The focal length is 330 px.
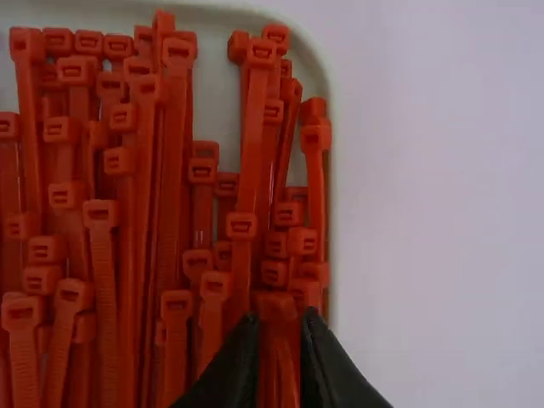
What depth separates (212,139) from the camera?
4.63 inches

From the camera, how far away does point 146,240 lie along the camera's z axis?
0.327 feet

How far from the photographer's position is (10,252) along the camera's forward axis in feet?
0.324

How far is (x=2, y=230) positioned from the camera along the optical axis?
99 mm

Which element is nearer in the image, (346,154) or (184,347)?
(184,347)

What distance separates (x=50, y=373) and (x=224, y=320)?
0.163ft

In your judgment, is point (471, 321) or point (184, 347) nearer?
point (184, 347)

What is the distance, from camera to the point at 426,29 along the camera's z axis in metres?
0.139

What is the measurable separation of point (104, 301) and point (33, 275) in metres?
0.020

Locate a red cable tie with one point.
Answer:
(276, 348)

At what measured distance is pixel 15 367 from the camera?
89 millimetres

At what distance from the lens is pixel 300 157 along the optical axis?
0.394ft

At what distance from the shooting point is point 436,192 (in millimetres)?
135

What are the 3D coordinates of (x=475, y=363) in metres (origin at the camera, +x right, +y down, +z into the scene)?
(0.080, 0.063, 0.133)

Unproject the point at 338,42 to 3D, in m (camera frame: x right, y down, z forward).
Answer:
(0.024, -0.066, 0.132)

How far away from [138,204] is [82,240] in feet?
0.066

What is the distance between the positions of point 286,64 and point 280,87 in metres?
0.010

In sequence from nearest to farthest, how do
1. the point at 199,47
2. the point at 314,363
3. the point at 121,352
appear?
the point at 314,363 < the point at 121,352 < the point at 199,47
